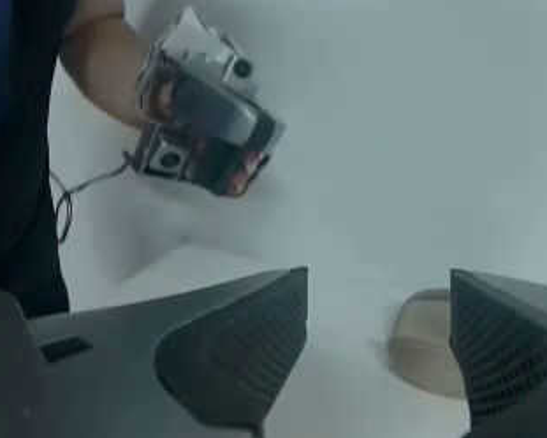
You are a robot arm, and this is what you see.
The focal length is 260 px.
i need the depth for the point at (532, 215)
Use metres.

0.244 meters.

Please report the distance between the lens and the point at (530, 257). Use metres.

0.264 meters.

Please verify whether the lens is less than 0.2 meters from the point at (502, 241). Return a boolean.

False

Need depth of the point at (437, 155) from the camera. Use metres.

0.273 meters.

